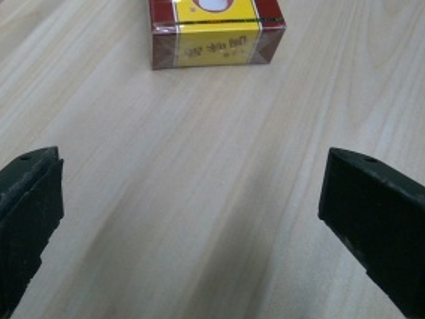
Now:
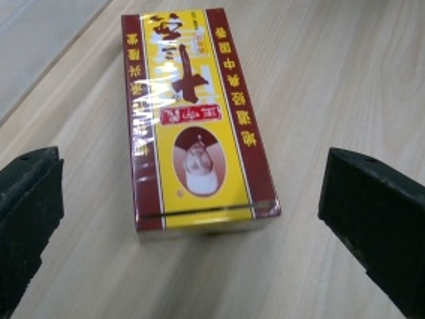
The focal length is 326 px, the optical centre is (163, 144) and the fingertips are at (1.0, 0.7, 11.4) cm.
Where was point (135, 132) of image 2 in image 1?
out of view
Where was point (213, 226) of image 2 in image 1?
[223, 38]
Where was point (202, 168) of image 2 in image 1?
out of view
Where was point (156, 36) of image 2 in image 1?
out of view
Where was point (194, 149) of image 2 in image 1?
out of view
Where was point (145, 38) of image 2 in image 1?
out of view
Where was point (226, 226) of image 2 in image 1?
[234, 45]
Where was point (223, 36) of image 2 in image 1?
out of view
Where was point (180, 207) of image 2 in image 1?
[193, 18]
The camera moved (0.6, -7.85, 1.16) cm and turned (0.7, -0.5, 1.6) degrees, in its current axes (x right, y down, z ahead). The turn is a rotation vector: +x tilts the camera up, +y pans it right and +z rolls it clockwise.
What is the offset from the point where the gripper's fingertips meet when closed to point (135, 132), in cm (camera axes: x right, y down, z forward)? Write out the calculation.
In image 1: out of view, so can't triangulate
Estimated depth ≈ 14.6 cm
Right of the camera = (x - centre x) × depth / focal length = (135 - 163) × 14.6 / 326 = -1.3 cm
Down from the camera = (y - centre y) × depth / focal length = (132 - 144) × 14.6 / 326 = -0.5 cm
From the fingertips = (right, down, depth) - fingertips = (-1.3, -0.5, 14.6) - (1.0, 0.7, 11.4) = (-2.3, -1.2, 3.2) cm
Between the fingers? no
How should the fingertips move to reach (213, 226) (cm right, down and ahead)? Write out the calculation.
In image 1: (223, 38)
Lens distortion: small
Corrected for the turn = (223, 38) rotated by (-0.7, 0.5, -1.6) degrees = (223, 41)
Shift in y = 41 - 226 = -185 px
Pixels from centre = 41 - 144 = -103 px
Depth = (focal length × move down - pixels from centre × move ahead) / shift = (326 × (-7.85) - (-103) × 1.16) / (-185) = (-2559.1 - (-119.48)) / (-185) = -2439.62 / (-185) = 13.2 cm
Right of the camera = (x - centre x) × depth / focal length = (213 - 163) × 13.2 / 326 = 2.0 cm
Down from the camera = (y - centre y) × depth / focal length = (226 - 144) × 13.2 / 326 = 3.3 cm
From the fingertips = (right, down, depth) - fingertips = (2.0, 3.3, 13.2) - (1.0, 0.7, 11.4) = (1.0, 2.6, 1.8) cm
Between the fingers? no
